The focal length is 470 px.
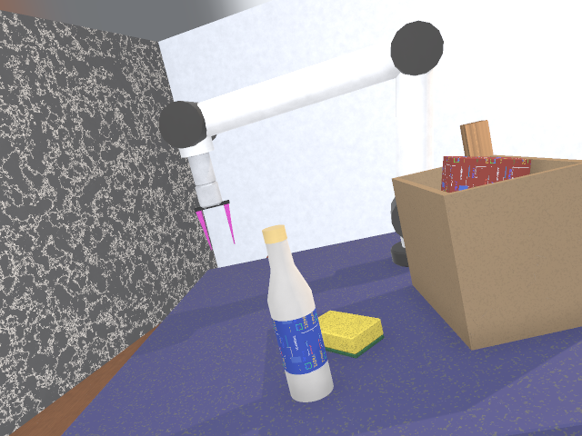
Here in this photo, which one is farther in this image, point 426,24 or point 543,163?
point 426,24

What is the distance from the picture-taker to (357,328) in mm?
719

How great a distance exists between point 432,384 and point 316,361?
14.8 cm

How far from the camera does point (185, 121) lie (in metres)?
1.050

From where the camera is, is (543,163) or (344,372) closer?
(344,372)

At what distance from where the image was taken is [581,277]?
63.1cm

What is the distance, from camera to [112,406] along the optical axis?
0.723 metres

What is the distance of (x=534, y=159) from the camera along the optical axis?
73.6 centimetres

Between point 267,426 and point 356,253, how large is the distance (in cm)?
73.5

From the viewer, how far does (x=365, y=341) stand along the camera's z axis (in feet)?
2.327

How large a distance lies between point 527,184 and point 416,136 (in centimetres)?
42.5

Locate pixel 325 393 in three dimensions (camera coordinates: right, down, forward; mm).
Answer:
(44, 231, 614)

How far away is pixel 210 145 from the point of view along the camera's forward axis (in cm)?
110.7

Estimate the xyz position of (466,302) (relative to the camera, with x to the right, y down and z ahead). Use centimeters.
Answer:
(23.7, 11.4, 63.5)

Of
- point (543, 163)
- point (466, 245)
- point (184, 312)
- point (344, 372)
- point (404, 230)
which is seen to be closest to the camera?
point (466, 245)

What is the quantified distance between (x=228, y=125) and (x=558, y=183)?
694 mm

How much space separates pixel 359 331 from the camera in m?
0.705
